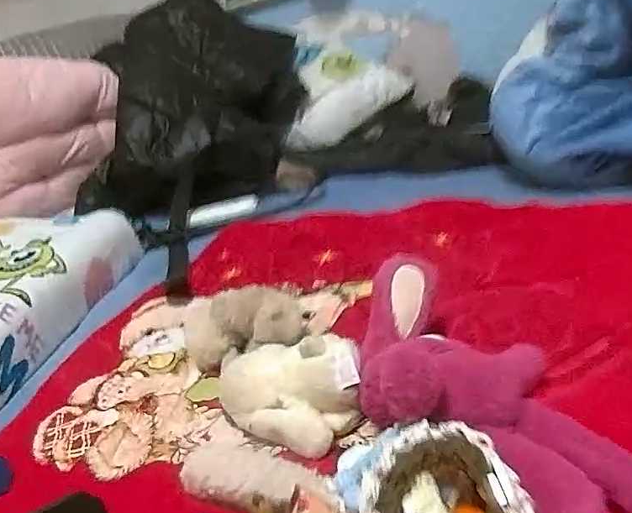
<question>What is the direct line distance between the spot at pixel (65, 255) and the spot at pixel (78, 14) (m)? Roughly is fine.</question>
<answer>1.12 meters</answer>
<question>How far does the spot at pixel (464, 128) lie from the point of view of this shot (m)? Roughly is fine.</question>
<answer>0.95 meters</answer>
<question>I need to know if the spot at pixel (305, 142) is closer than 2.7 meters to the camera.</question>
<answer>yes</answer>
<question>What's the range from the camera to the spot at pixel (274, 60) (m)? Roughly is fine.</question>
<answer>1.20 meters</answer>
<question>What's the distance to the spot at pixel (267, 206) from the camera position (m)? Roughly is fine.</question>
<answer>0.94 meters</answer>
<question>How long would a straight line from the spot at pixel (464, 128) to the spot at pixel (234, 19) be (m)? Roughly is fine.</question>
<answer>0.68 meters</answer>
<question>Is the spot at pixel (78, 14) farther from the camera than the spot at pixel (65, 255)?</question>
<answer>yes</answer>
